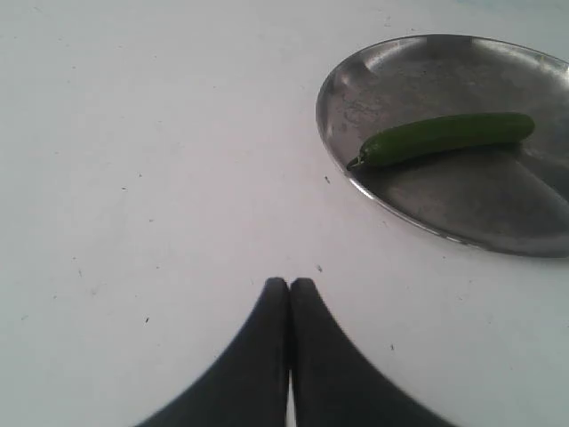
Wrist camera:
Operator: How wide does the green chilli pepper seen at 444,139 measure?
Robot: Approximately 0.8 inches.
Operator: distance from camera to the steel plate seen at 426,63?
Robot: Approximately 14.4 inches.
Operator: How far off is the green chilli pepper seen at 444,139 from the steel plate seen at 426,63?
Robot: Approximately 4.8 inches.
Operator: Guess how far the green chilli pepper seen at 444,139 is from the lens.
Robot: Approximately 10.6 inches.
